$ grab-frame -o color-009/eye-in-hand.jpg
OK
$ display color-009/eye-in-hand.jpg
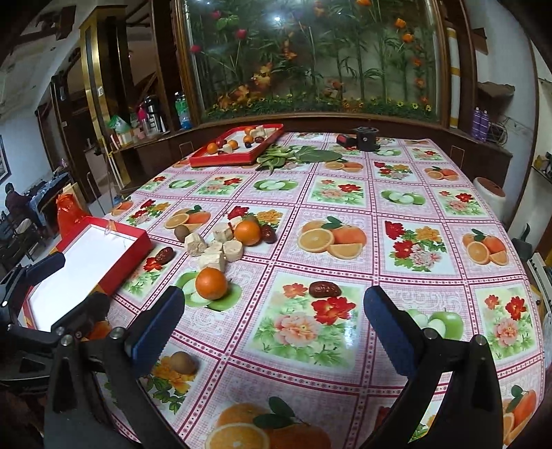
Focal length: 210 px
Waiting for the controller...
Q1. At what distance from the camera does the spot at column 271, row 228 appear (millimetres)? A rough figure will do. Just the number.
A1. 280

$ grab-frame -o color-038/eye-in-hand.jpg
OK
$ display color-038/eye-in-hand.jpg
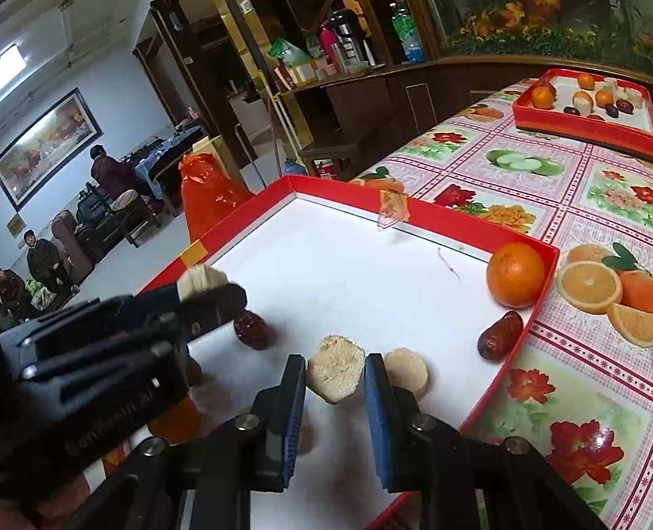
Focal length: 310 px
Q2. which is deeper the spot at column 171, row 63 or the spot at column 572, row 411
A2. spot at column 171, row 63

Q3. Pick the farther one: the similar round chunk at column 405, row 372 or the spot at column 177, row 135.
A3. spot at column 177, row 135

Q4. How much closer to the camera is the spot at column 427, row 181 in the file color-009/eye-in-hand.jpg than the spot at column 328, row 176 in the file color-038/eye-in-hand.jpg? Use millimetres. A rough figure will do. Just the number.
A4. 1422

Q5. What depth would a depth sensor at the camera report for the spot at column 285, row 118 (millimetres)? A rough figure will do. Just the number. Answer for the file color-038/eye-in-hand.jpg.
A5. 1947

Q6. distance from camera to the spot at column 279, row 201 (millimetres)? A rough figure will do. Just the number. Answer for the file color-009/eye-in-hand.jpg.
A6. 356

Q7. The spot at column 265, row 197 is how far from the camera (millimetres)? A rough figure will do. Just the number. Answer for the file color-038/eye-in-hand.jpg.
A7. 305

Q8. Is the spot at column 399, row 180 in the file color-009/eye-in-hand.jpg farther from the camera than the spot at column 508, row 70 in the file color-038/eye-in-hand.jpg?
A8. no

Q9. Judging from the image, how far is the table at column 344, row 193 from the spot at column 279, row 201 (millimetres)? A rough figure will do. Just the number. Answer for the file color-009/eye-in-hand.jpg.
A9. 116

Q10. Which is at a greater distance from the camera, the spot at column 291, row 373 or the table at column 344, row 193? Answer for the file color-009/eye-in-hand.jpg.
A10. table at column 344, row 193

